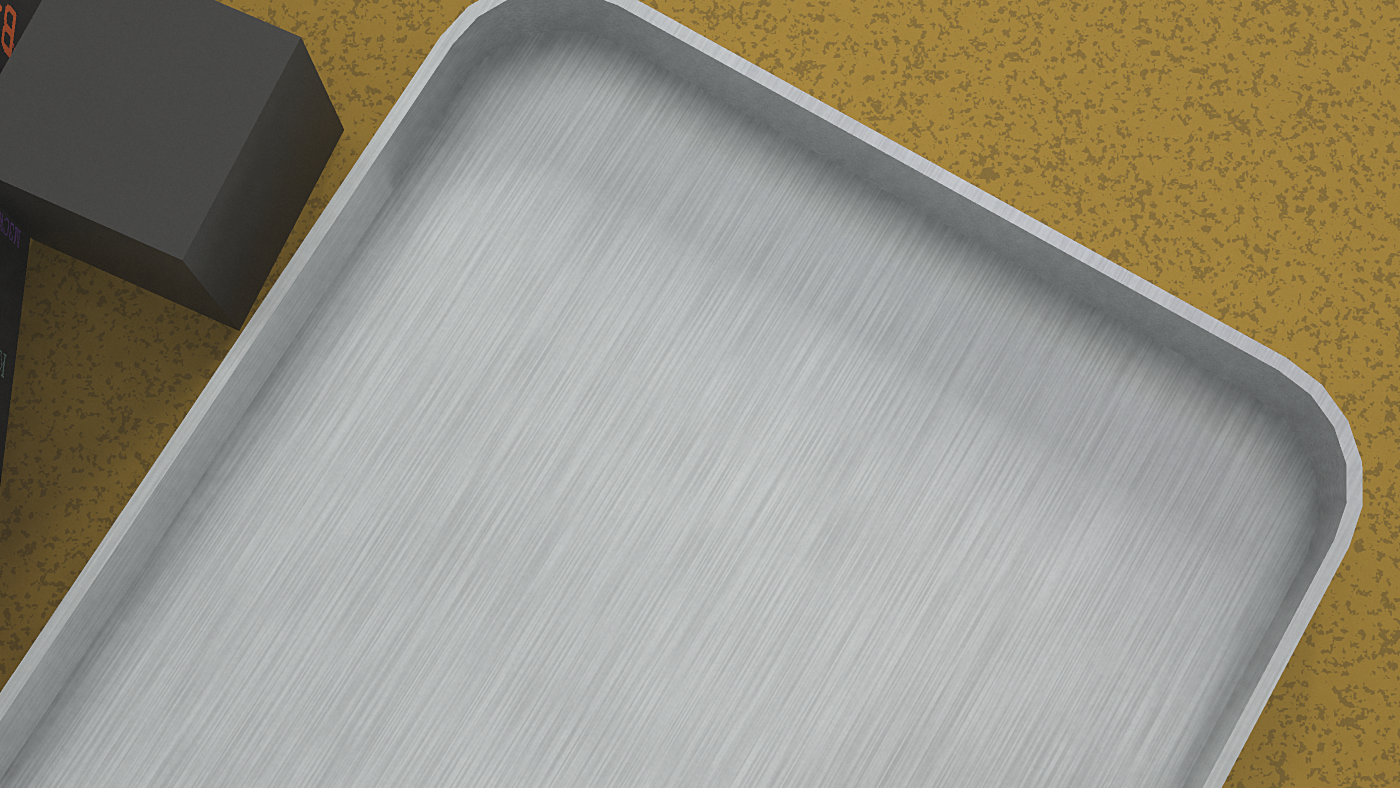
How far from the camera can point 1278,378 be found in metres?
0.389

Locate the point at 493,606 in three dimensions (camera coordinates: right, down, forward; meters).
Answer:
(-0.039, 0.040, 0.396)

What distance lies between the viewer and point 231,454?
1.322 feet

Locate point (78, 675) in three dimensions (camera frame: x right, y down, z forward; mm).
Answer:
(-115, 52, 393)

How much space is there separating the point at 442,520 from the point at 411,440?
17 millimetres

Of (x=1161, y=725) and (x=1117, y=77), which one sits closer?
(x=1161, y=725)

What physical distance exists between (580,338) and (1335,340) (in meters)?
0.146

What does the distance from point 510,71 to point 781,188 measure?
0.059m

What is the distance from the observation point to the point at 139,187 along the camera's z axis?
0.371 metres

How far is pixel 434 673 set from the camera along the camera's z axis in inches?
15.46

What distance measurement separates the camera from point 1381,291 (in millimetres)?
413

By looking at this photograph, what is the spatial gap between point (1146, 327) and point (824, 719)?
9.6 centimetres

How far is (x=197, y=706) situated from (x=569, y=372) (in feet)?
0.305

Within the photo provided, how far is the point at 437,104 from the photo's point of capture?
413 millimetres

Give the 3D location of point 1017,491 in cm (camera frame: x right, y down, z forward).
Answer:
(6.0, 1.8, 40.0)

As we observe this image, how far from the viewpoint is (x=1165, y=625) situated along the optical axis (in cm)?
39.4

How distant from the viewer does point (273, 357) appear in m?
0.403

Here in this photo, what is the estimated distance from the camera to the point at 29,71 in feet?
1.235

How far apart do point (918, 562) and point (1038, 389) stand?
0.134 feet
